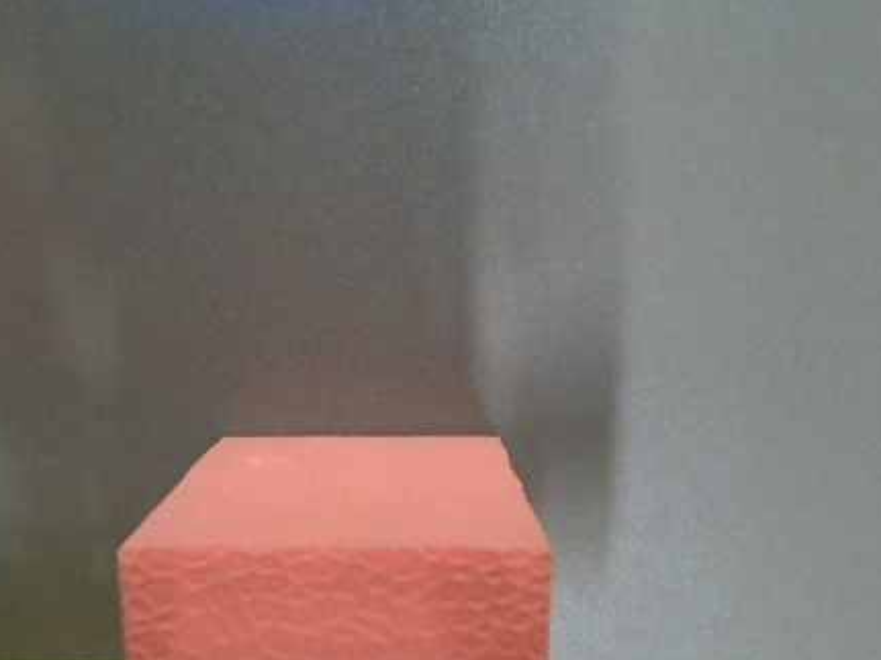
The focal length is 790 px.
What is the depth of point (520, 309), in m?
0.164
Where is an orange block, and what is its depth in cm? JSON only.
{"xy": [336, 595], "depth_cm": 10.4}
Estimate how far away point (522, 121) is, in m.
0.160
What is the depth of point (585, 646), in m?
0.173
